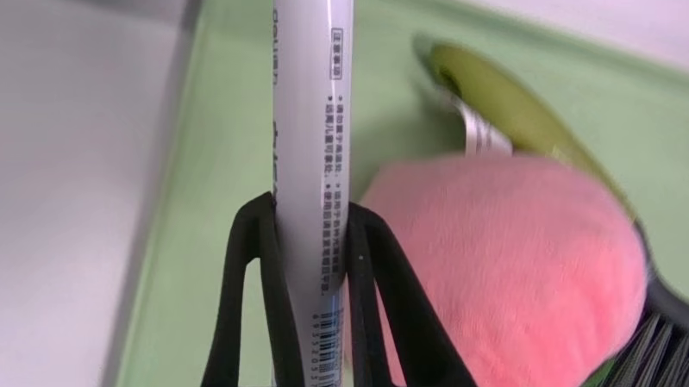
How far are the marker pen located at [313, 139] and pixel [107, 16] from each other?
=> 17.1 centimetres
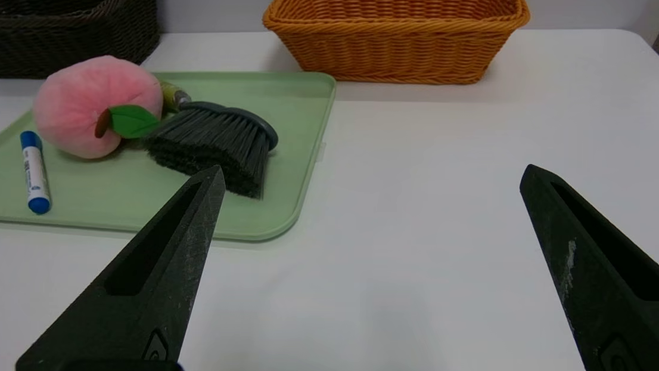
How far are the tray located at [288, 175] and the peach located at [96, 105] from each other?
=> 20.1 centimetres
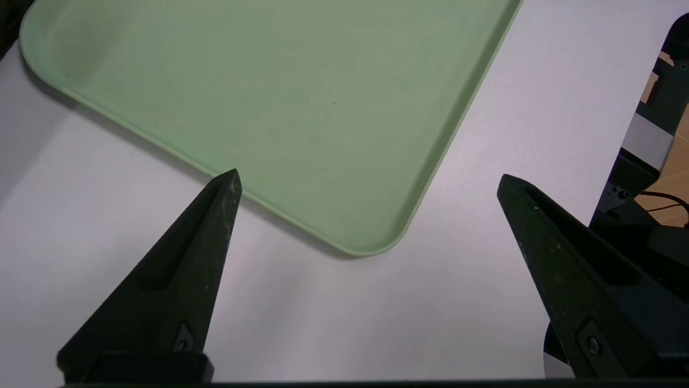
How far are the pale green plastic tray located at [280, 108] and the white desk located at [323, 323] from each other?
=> 15.0 centimetres
